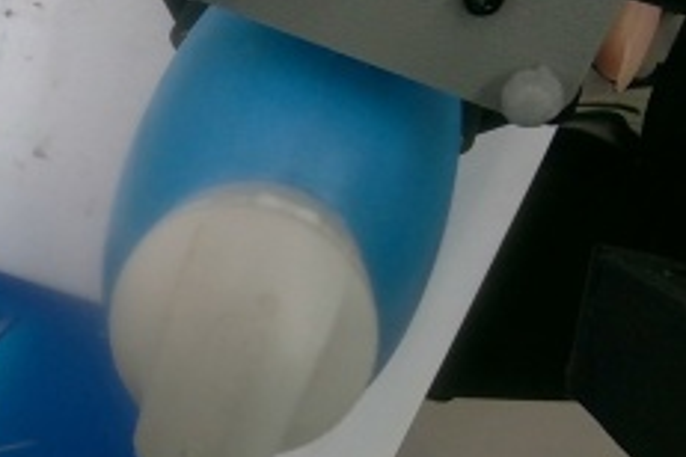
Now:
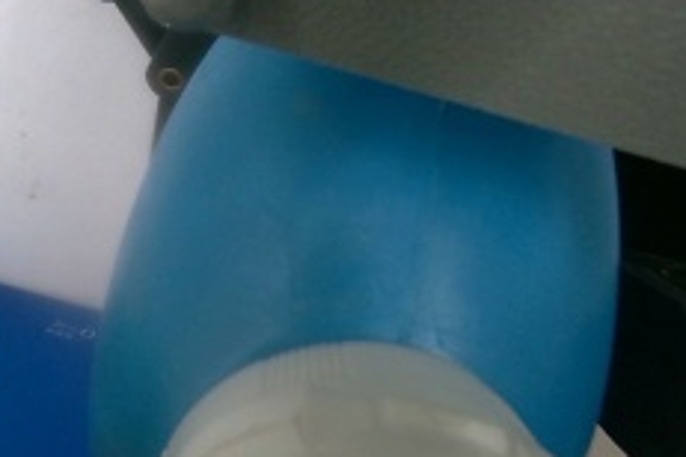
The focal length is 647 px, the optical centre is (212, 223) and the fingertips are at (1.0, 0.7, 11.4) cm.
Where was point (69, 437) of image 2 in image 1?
[121, 427]
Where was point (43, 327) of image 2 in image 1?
[96, 332]
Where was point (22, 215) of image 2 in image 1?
[79, 229]
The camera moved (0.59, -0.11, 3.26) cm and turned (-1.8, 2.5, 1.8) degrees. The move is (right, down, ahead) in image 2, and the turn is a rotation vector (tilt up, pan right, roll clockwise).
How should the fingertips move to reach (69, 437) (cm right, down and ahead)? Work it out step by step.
In image 1: (121, 427)
Lens distortion: small
With the camera's turn undone = (121, 427) rotated by (1.8, -2.5, -1.8) degrees = (99, 409)
Shift in x = 99 - 69 = 30 px
Pixels from centre = 99 - 212 = -113 px
Depth = (focal length * move right - pixels from centre * move ahead) / shift = (647 * 0.59 - (-113) * 3.26) / 30 = (381.73 - (-368.38)) / 30 = 750.11 / 30 = 25.0 cm
Right of the camera = (x - centre x) * depth / focal length = (69 - 212) * 25.0 / 647 = -5.5 cm
Down from the camera = (y - centre y) * depth / focal length = (437 - 223) * 25.0 / 647 = 8.3 cm
From the fingertips = (right, down, depth) - fingertips = (-5.5, 8.3, 25.0) - (1.0, 0.7, 11.4) = (-6.5, 7.6, 13.6) cm
Between the fingers? no
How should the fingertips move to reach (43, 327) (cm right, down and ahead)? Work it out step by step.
In image 1: (96, 332)
Lens distortion: small
With the camera's turn undone = (96, 332) rotated by (1.8, -2.5, -1.8) degrees = (70, 316)
Shift in x = 70 - 43 = 27 px
Pixels from centre = 70 - 212 = -142 px
Depth = (focal length * move right - pixels from centre * move ahead) / shift = (647 * 0.59 - (-142) * 3.26) / 27 = (381.73 - (-462.92)) / 27 = 844.65 / 27 = 31.3 cm
Right of the camera = (x - centre x) * depth / focal length = (43 - 212) * 31.3 / 647 = -8.2 cm
Down from the camera = (y - centre y) * depth / focal length = (327 - 223) * 31.3 / 647 = 5.0 cm
From the fingertips = (right, down, depth) - fingertips = (-8.2, 5.0, 31.3) - (1.0, 0.7, 11.4) = (-9.2, 4.3, 19.9) cm
Between the fingers? no
